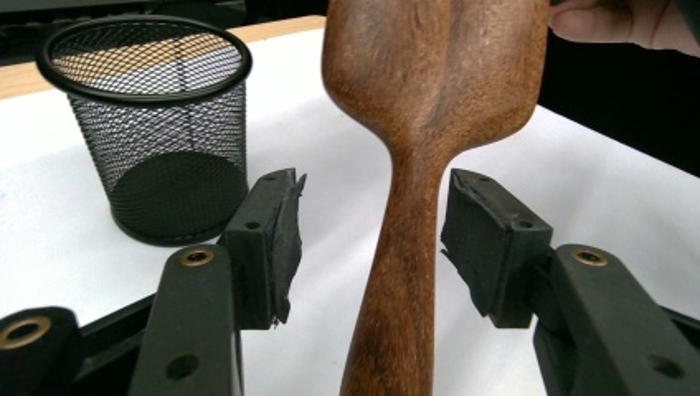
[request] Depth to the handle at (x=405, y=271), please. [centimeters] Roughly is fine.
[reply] I'd estimate 12 cm.
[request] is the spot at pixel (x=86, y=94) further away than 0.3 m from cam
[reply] no
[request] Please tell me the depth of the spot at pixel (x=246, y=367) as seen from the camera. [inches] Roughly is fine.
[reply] Maybe 7 in.
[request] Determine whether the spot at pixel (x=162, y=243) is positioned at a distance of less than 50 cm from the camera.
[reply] yes
